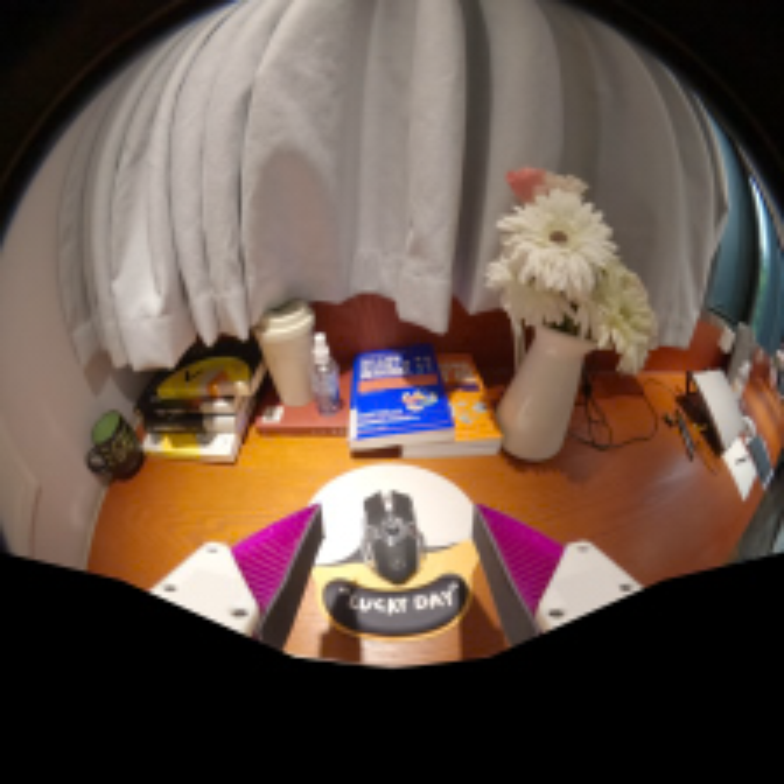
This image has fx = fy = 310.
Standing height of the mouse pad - 4.4 cm
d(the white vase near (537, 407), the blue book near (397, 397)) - 20.9 cm
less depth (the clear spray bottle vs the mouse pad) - the mouse pad
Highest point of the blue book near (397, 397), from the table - 6.3 cm
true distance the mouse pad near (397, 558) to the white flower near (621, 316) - 34.6 cm
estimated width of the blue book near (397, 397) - 15.2 cm
